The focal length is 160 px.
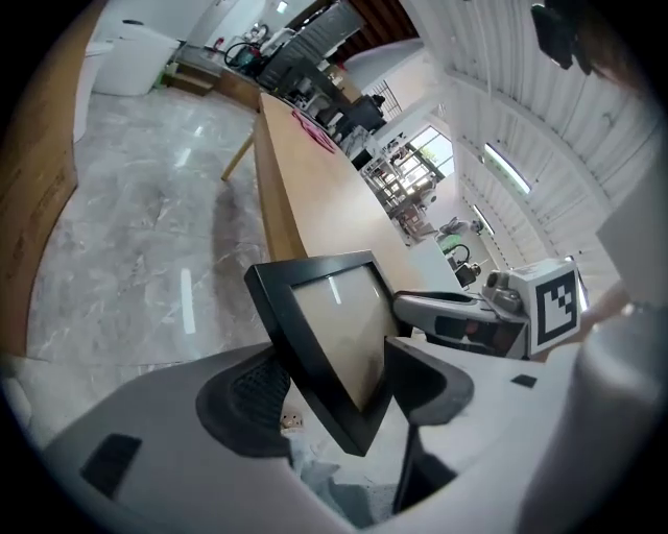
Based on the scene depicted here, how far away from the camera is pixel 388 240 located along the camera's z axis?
0.375m

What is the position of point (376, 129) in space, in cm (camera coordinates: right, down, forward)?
(76.1, -256.8, 240.9)

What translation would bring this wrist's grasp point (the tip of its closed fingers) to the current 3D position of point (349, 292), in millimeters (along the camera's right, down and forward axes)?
(3, -31, 17)

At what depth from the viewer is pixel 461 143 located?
2621 millimetres

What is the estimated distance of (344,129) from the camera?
2231 mm

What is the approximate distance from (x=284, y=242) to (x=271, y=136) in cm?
19.6

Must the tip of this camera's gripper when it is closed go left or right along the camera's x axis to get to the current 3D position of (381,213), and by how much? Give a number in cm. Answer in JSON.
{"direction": "right", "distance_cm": 14.3}

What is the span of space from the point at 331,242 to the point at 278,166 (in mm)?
114

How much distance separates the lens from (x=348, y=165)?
1.859 ft

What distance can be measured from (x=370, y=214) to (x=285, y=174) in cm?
24.9

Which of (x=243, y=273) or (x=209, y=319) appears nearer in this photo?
(x=209, y=319)

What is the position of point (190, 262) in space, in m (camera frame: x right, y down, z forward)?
(-0.466, -0.007, 0.399)

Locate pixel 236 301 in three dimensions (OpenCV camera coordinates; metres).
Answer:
(-0.328, 0.123, 0.461)

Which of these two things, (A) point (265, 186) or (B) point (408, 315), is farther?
(A) point (265, 186)

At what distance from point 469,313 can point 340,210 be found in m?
0.207

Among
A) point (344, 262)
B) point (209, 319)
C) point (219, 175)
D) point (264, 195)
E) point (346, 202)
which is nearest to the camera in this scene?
point (344, 262)

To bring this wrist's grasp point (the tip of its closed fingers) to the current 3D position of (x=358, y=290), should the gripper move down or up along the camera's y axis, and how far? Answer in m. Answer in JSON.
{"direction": "up", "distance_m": 0.030}

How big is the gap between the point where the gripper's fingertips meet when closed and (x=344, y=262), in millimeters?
61

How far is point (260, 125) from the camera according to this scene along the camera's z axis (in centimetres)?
25.0

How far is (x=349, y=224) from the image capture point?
226 millimetres

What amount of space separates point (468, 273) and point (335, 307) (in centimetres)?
374.5

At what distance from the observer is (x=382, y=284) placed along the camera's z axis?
17.7cm

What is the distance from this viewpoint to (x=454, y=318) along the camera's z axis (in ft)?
0.394

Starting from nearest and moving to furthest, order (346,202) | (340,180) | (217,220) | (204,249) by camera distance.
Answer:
(346,202), (340,180), (204,249), (217,220)

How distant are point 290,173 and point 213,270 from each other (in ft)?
1.526

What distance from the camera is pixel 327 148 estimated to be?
0.441m

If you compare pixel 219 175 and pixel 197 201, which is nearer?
pixel 197 201
